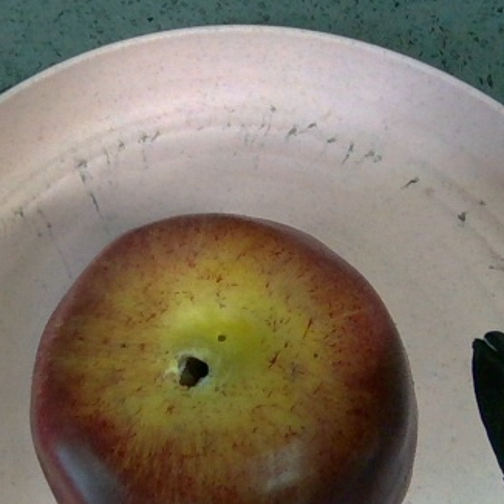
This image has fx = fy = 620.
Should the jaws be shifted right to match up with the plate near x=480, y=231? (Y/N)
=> Y.
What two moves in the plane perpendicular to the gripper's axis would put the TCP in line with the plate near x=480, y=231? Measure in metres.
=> Right by 0.086 metres / down by 0.026 metres.
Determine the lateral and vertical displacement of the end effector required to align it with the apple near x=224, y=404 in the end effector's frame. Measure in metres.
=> Right by 0.001 metres / down by 0.005 metres.
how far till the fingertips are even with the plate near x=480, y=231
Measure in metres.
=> 0.081 metres.
